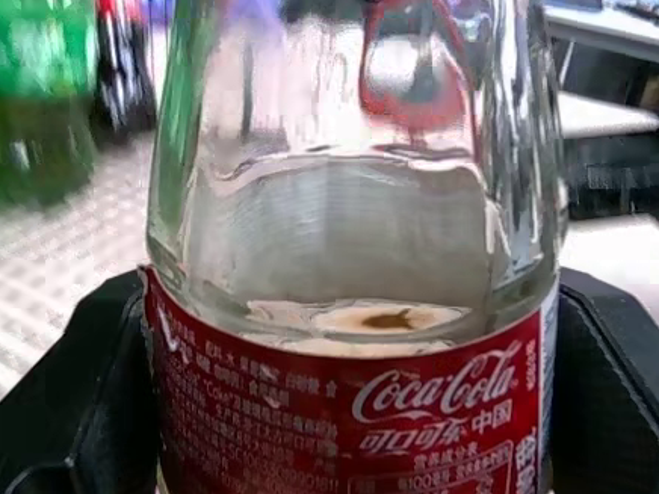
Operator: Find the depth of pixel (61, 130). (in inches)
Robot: approx. 10.7 inches
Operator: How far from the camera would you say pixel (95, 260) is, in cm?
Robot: approx. 26.5 centimeters
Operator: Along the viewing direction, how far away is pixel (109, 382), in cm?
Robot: approx. 6.5 centimeters
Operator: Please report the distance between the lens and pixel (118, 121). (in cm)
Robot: approx. 33.9 centimeters
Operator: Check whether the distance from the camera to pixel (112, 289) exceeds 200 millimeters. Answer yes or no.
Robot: no
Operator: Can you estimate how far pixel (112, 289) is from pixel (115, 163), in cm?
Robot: approx. 29.6 centimeters
